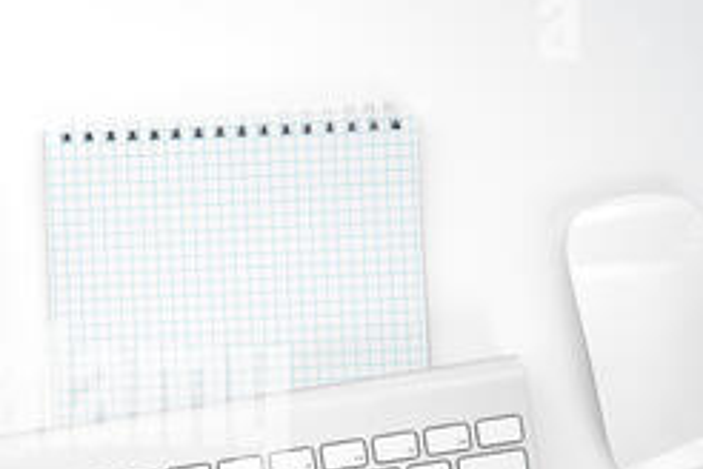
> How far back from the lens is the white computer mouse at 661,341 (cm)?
63.6 centimetres, roughly.
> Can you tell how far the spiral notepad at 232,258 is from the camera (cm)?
Depth: 64.9 centimetres.
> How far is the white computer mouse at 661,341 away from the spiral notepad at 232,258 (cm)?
Roughly 16.7 centimetres in a straight line.
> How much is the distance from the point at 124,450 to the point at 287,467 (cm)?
Around 6.2 centimetres.
